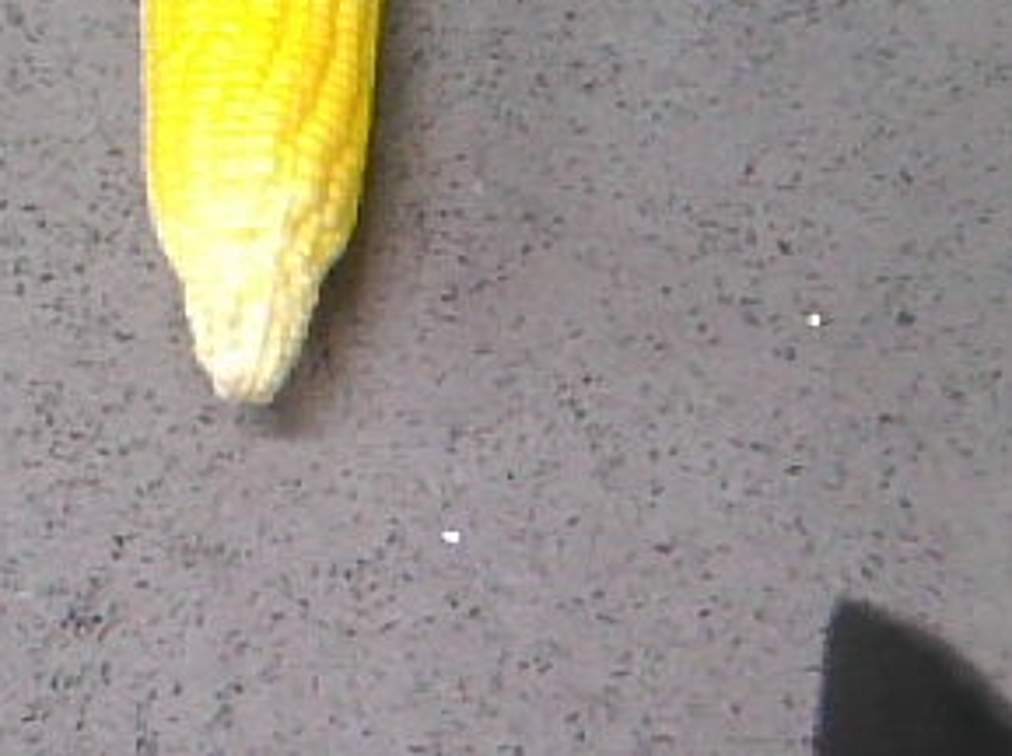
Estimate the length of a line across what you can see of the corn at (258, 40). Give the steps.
Physical size: about 4.6 cm
Edges: (146, 35), (377, 47)
Size in pixels = sqrt((377 - 146)^2 + (47 - 35)^2) = 231 px
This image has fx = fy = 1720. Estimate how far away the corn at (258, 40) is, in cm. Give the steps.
Depth = focal length * physical size / size in pixels = 1720 * 4.6 / 231 = 34.3 cm
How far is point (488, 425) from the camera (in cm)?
32.6
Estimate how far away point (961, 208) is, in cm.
35.5
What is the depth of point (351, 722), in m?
0.292
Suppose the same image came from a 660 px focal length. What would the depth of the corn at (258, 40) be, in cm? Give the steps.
Depth = focal length * physical size / size in pixels = 660 * 4.6 / 231 = 13.1 cm
